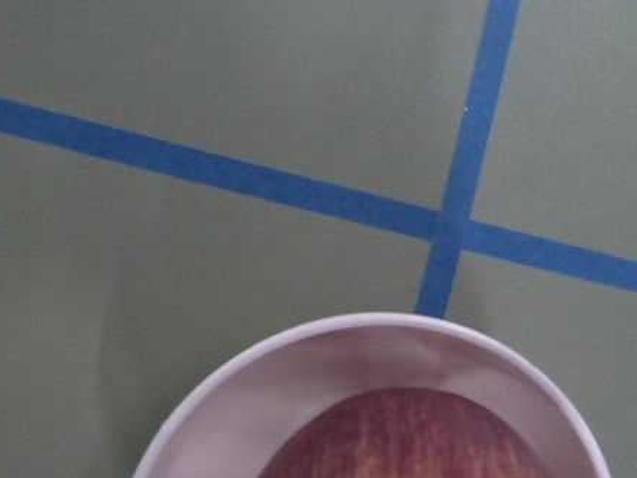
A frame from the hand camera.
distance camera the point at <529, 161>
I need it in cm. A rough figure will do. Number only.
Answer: 21
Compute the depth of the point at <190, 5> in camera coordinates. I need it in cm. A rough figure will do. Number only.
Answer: 21
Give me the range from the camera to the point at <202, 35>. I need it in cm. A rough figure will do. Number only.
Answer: 21
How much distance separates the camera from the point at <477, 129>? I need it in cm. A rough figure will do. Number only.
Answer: 21
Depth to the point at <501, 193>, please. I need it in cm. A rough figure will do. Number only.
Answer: 21
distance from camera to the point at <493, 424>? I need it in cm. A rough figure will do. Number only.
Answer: 17
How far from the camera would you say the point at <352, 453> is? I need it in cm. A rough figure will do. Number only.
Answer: 16
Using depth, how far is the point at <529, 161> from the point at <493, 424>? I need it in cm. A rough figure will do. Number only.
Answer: 9
